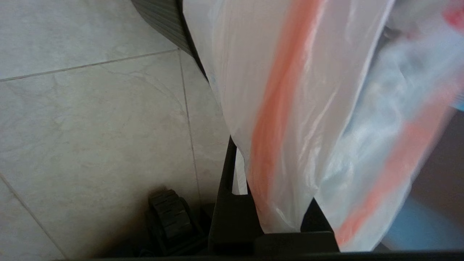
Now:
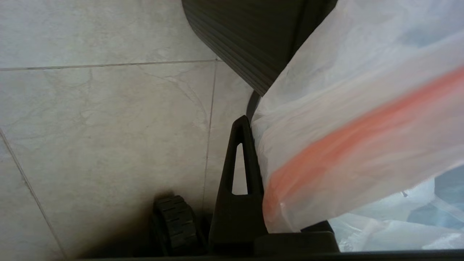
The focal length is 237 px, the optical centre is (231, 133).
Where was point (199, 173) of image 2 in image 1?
[188, 166]
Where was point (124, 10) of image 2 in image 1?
[73, 12]
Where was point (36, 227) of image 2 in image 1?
[35, 238]
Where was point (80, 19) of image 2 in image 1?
[30, 27]
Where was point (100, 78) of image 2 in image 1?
[65, 83]
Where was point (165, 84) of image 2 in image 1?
[131, 80]
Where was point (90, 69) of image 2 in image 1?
[52, 75]
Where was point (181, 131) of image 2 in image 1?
[160, 125]
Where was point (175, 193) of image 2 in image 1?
[168, 188]
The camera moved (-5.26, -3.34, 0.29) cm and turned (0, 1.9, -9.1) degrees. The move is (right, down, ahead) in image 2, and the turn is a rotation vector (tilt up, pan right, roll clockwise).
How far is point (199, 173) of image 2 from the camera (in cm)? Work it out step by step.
In image 1: (188, 166)
Lens distortion: small
With the camera's turn undone = (188, 166) rotated by (0, -1.9, 9.1) degrees = (175, 158)
Parallax in x = 175 - 199 = -24 px
Pixels from centre = 175 - 231 = -56 px
Depth = (focal length * move right - pixels from centre * move ahead) / parallax = (237 * (-5.26) - (-56) * 0.29) / (-24) = (-1246.62 - (-16.24)) / (-24) = -1230.38 / (-24) = 51.3 cm
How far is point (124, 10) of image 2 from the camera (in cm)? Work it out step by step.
In image 1: (73, 12)
Lens distortion: small
With the camera's turn undone = (73, 12) rotated by (0, -1.9, 9.1) degrees = (83, -15)
Parallax in x = 83 - 124 = -41 px
Pixels from centre = 83 - 231 = -148 px
Depth = (focal length * move right - pixels from centre * move ahead) / parallax = (237 * (-5.26) - (-148) * 0.29) / (-41) = (-1246.62 - (-42.92)) / (-41) = -1203.7 / (-41) = 29.4 cm
